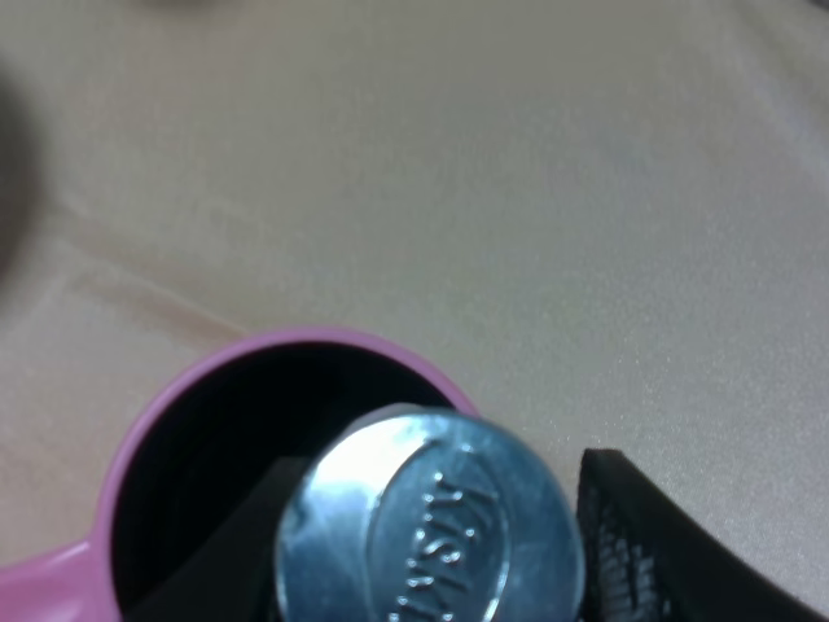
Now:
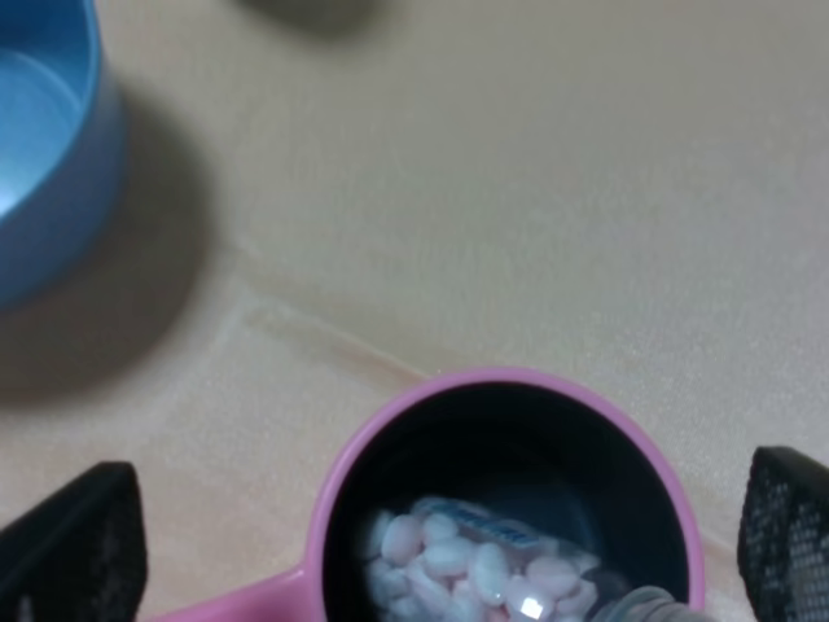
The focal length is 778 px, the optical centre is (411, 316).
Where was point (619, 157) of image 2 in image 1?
[474, 128]
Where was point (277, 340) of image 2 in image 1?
[105, 304]
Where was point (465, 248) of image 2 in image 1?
[312, 214]
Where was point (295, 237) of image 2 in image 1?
[130, 198]
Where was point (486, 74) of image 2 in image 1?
[342, 39]
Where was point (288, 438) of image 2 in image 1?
[111, 406]
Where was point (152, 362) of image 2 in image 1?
out of view
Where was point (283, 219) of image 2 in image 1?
[117, 179]
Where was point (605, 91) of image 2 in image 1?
[463, 61]
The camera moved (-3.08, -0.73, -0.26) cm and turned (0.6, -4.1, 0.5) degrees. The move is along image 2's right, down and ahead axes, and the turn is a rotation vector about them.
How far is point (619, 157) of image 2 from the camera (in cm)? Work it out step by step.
Match in image 1: (474, 128)
Lens distortion: small
Without the rotation = (474, 128) rotated by (-0.6, 4.1, -0.5) degrees = (529, 134)
Parallax in x = 529 - 619 = -90 px
Pixels from centre = 529 - 411 = 118 px
Depth = (focal length * move right - pixels from centre * move ahead) / parallax = (778 * (-3.08) - 118 * (-0.26)) / (-90) = (-2396.24 - (-30.68)) / (-90) = -2365.56 / (-90) = 26.3 cm
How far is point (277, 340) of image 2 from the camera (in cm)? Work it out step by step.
Match in image 1: (105, 304)
Lens distortion: small
Without the rotation = (105, 304) rotated by (-0.6, 4.1, -0.5) degrees = (168, 315)
Parallax in x = 168 - 277 = -109 px
Pixels from centre = 168 - 411 = -243 px
Depth = (focal length * move right - pixels from centre * move ahead) / parallax = (778 * (-3.08) - (-243) * (-0.26)) / (-109) = (-2396.24 - 63.18) / (-109) = -2459.42 / (-109) = 22.6 cm
